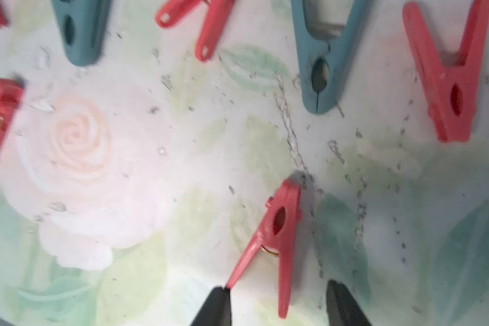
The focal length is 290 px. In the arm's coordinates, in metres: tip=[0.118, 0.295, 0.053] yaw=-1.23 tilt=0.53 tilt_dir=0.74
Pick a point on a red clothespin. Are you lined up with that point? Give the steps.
Red clothespin: pixel (279, 235)
Where the gripper would land: (290, 254)
Gap right in the picture ~ -0.005 m
Gap up in the picture ~ 0.008 m
Picture right, in the arm's axes = (cos(yaw), sin(yaw)) = (cos(-1.23), sin(-1.23)) = (0.334, -0.942)
Picture up, in the arm's axes = (-sin(yaw), cos(yaw)) = (0.942, 0.334)
Move = gap right * picture right + gap up * picture up = -0.005 * (0.334, -0.942) + 0.008 * (0.942, 0.334) = (0.006, 0.007) m
Goal = tip + move = (0.118, 0.295) + (0.006, 0.007) = (0.124, 0.302) m
Length of the move = sqrt(0.006**2 + 0.007**2) = 0.009 m
Lined up (within 0.02 m)? 0.009 < 0.02, so yes
